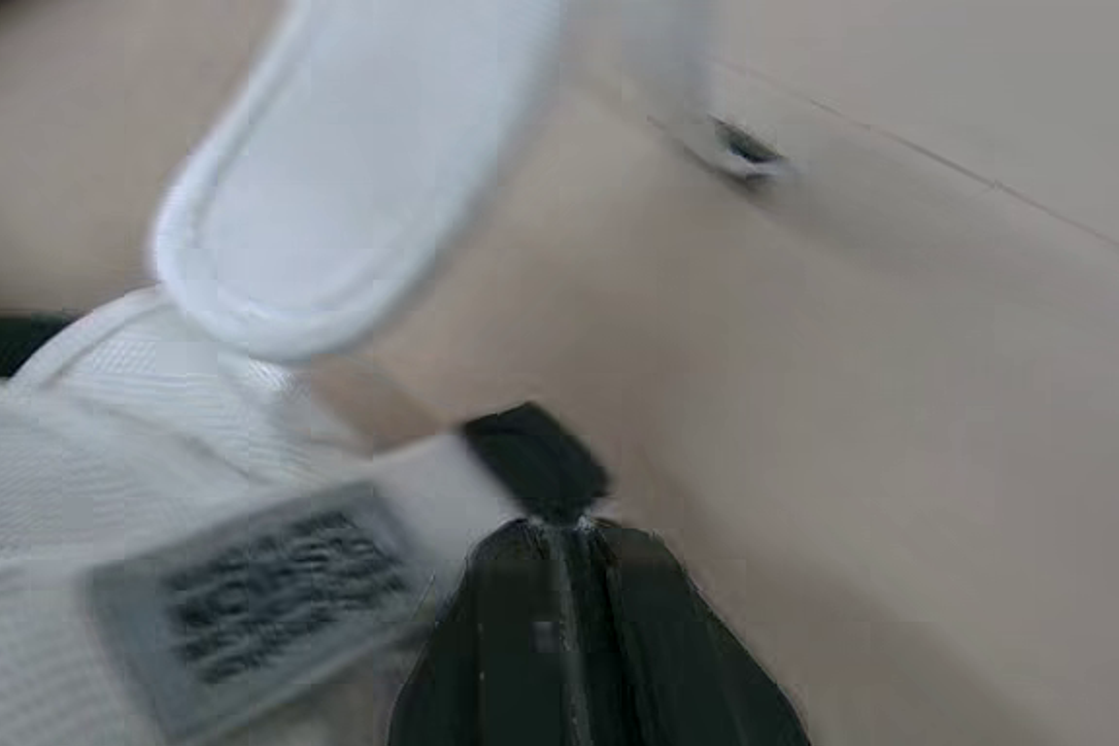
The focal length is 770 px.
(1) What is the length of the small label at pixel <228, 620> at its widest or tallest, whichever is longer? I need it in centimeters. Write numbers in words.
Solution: Three centimetres.
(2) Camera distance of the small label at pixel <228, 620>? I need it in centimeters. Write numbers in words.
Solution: Seven centimetres.
